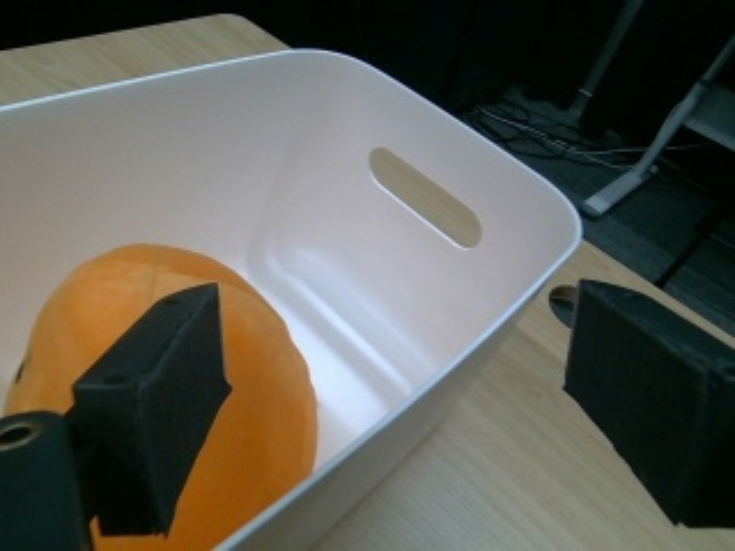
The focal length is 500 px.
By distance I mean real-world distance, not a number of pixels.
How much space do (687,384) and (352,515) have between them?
220 mm

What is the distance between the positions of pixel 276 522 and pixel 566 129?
210.0 cm

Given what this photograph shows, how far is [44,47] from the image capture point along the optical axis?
477mm

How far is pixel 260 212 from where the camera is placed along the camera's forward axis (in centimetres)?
32.4

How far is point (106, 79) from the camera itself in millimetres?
464

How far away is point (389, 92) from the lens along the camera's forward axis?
26.2cm

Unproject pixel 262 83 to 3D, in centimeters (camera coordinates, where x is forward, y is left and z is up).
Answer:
(25.8, 5.4, 10.0)

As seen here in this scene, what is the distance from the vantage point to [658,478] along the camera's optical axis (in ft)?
0.252

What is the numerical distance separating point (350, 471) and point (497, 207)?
153 millimetres

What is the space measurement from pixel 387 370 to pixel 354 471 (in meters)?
0.165

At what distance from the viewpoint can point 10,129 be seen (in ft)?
0.603

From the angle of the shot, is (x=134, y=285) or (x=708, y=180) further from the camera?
(x=708, y=180)

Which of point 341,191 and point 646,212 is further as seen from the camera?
point 646,212

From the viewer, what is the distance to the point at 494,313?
0.882ft

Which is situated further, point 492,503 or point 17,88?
point 17,88

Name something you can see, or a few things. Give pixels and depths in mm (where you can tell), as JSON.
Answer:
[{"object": "bin", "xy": [467, 334]}, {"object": "ball", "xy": [249, 370], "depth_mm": 147}]

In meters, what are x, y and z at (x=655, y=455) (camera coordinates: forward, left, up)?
(0.077, -0.044, -0.028)

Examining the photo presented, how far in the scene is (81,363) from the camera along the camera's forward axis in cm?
12.6
